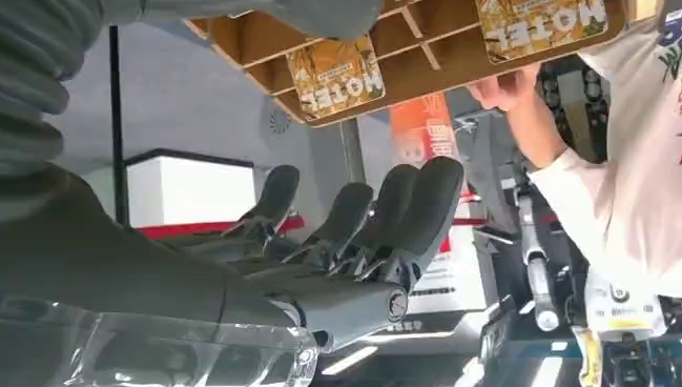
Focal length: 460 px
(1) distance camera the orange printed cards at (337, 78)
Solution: Somewhere near 27.6 centimetres.
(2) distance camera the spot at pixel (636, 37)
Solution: Somewhere near 81.6 centimetres.
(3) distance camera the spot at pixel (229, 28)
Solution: Somewhere near 26.2 centimetres.
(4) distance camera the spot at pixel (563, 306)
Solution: Somewhere near 200.0 centimetres.
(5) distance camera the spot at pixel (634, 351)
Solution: Somewhere near 190.7 centimetres.
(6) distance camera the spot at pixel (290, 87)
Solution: Somewhere near 29.3 centimetres.
